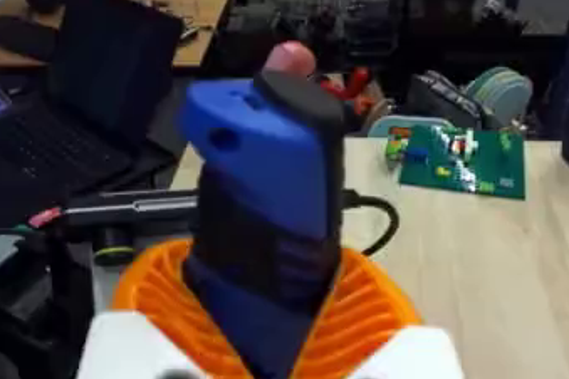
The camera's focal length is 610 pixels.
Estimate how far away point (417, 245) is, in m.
0.725
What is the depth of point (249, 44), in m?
2.674
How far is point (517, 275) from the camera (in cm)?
68.3
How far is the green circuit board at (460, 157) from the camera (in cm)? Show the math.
True span ≈ 19.3 cm
Opposite edges: (385, 148), (523, 165)
Apparent span = √((523 - 385)² + (165 - 148)²) = 139 px
Distance = focal length · true span / apparent span = 610 · 19.3 / 139 = 84.7 cm
